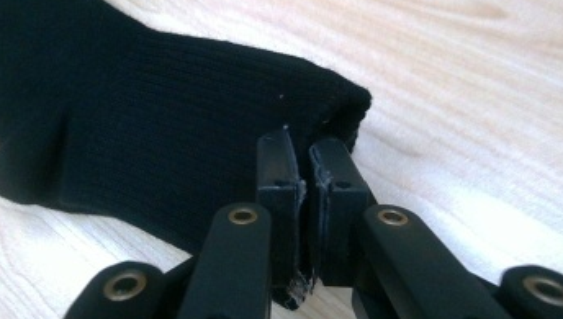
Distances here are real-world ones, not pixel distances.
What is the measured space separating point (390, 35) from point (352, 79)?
0.034 meters

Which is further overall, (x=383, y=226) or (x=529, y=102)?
(x=529, y=102)

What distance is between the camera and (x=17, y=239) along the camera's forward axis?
0.153m

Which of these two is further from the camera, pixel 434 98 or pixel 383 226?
pixel 434 98

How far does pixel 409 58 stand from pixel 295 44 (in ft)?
0.190

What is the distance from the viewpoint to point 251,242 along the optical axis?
64 mm

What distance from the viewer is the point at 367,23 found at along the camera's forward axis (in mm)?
187

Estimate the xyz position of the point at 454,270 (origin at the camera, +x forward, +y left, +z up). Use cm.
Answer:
(5.9, -2.7, -1.8)

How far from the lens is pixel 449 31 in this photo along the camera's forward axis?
0.604 feet

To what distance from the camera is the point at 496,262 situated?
145 mm

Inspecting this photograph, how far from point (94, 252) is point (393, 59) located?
0.166 m

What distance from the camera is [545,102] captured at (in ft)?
0.554

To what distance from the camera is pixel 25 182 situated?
0.137m

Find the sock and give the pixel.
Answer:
(118, 113)

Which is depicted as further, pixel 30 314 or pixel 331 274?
pixel 30 314

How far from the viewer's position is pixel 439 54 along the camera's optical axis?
18.0cm

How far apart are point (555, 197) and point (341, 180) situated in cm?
12.6

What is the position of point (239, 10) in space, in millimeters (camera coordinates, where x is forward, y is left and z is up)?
(193, 23, 83)
